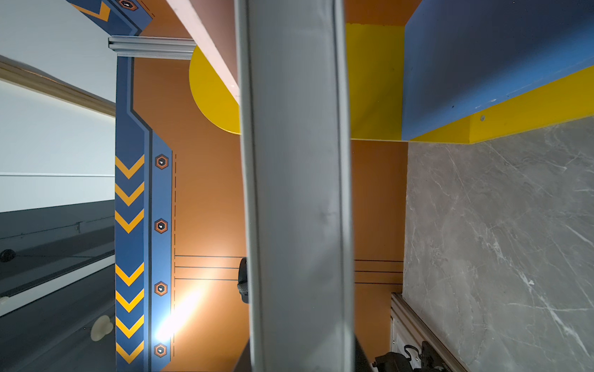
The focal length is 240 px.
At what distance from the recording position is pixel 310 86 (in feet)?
0.209

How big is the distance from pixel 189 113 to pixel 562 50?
2.716ft

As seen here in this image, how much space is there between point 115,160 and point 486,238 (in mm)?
1008

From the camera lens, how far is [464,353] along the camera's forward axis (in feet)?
1.491

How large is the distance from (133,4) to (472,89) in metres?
0.772

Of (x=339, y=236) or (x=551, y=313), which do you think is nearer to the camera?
(x=339, y=236)

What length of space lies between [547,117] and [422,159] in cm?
33.3

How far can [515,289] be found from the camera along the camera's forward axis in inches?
13.83

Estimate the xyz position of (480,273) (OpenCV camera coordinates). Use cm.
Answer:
(33.1, 14.7, 42.1)

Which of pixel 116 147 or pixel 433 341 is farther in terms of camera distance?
pixel 116 147

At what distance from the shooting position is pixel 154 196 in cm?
79.3

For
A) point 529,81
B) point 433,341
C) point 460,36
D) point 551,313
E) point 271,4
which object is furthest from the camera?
point 433,341

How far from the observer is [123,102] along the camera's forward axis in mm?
785

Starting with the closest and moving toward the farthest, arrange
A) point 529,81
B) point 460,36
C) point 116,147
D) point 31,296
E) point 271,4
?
point 271,4 < point 529,81 < point 460,36 < point 116,147 < point 31,296

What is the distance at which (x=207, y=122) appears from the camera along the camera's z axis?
78.5 centimetres

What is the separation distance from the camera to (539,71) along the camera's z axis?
0.605 feet

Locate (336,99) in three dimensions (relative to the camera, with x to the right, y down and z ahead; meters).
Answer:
(0.010, -0.022, 0.064)

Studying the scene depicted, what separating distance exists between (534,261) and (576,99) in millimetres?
201

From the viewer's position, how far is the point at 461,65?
10.82 inches

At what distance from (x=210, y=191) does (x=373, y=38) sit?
61.6 centimetres

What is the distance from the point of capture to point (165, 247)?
2.620 ft

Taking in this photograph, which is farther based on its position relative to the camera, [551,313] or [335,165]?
[551,313]

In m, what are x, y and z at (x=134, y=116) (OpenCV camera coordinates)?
(-0.525, -0.209, 0.786)
